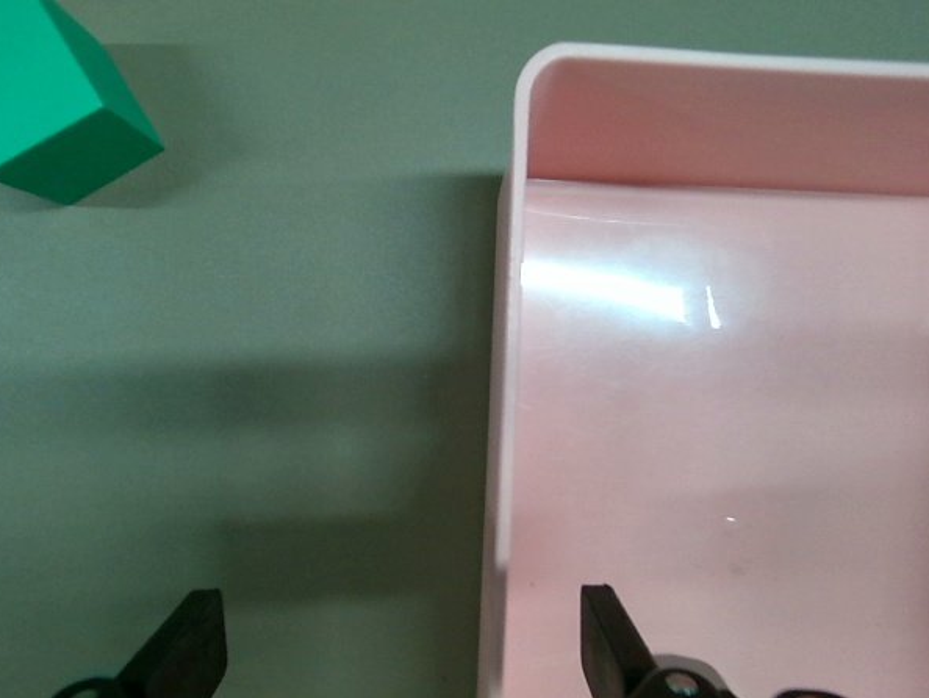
The sideways correction needed to align the end effector with the pink tray seen at (715, 395) is 5 inches to the right.
The green cube seen at (38, 105) lies to the gripper's left.
The green cube seen at (38, 105) has a depth from the camera of 8 inches.
Along the tool axis, the pink tray seen at (715, 395) sits beyond the tool tip by 4 inches.
Aiming the end effector at the pink tray seen at (715, 395) requires, in the camera image, a move up.
